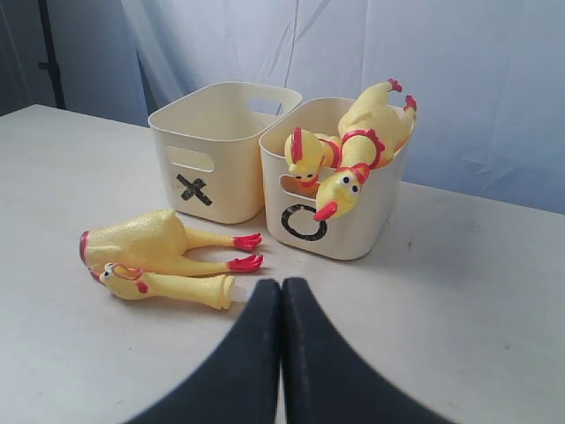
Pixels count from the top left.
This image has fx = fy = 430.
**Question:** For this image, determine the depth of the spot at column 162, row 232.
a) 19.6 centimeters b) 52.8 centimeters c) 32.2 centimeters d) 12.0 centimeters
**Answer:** b

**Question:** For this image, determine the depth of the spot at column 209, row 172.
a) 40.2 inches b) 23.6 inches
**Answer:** b

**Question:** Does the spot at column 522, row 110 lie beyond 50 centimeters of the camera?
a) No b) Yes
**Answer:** b

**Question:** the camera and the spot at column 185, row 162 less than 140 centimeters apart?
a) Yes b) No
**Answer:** a

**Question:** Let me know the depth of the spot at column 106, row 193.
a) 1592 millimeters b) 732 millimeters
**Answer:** b

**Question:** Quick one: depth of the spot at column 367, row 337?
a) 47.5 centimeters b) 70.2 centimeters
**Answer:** a

